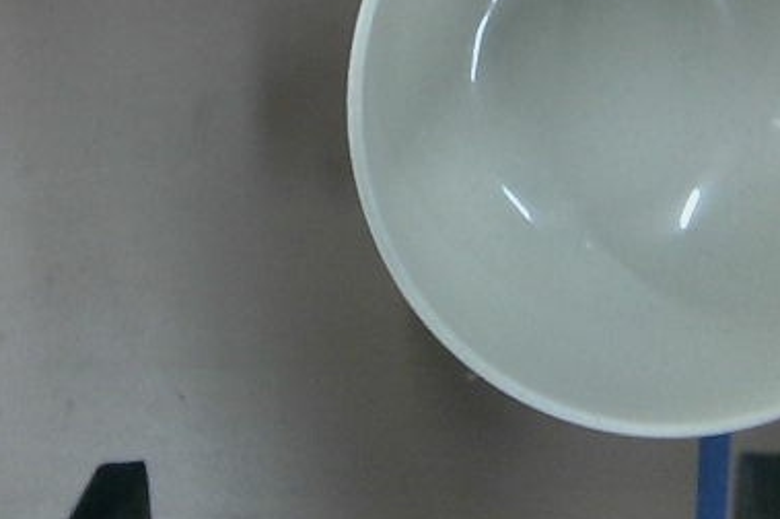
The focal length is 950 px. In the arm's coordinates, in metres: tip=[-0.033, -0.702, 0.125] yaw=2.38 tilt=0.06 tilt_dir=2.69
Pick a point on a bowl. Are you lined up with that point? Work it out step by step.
Bowl: at (678, 81)
Spot straight below the gripper: (384, 290)
Error right in the image ≈ 0.083 m
Error up in the image ≈ 0.061 m
Image right, in the arm's axes = (cos(yaw), sin(yaw)) = (cos(2.38), sin(2.38)) = (-0.724, 0.690)
Image up, in the arm's axes = (-sin(yaw), cos(yaw)) = (-0.690, -0.724)
Move = error right × image right + error up × image up = 0.083 × (-0.724, 0.690) + 0.061 × (-0.690, -0.724) = (-0.102, 0.013) m
New position = tip + move = (-0.033, -0.702) + (-0.102, 0.013) = (-0.135, -0.689) m
Distance to move = √((-0.102)² + 0.013²) = 0.103 m
Lined up (within 0.02 m)? 0.103 ≥ 0.02, so no
